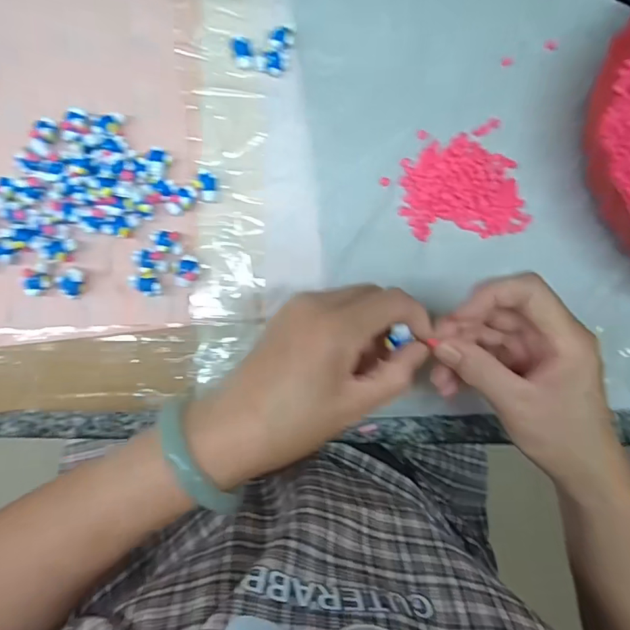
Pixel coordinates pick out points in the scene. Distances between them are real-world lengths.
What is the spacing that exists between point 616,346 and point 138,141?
15.40 inches

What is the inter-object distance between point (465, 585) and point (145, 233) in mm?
284

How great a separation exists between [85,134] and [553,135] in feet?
1.109

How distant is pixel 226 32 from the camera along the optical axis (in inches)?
12.93

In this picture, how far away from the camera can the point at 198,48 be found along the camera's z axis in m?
0.327

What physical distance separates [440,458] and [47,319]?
0.347m

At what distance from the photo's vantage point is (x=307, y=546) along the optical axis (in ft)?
0.807

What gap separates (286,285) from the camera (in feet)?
1.091

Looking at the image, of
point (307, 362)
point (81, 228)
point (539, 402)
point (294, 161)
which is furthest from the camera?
point (294, 161)

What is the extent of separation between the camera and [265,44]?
12.96 inches

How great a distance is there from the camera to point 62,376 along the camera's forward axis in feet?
1.017

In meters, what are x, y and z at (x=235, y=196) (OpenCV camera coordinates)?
(-0.055, -0.082, 0.327)

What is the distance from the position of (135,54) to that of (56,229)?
13.3 centimetres

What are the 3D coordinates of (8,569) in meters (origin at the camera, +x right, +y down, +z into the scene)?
(-0.158, 0.131, 0.242)

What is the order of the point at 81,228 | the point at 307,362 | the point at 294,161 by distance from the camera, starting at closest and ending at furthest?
1. the point at 307,362
2. the point at 81,228
3. the point at 294,161

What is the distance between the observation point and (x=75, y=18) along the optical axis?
0.316 m

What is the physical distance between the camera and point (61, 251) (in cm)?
30.1

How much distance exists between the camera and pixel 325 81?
340 millimetres

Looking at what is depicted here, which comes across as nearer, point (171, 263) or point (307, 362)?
point (307, 362)

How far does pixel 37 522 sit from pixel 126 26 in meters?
0.317

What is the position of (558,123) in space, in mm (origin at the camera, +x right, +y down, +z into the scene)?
(190, -149, 365)

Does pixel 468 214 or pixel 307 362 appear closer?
pixel 307 362
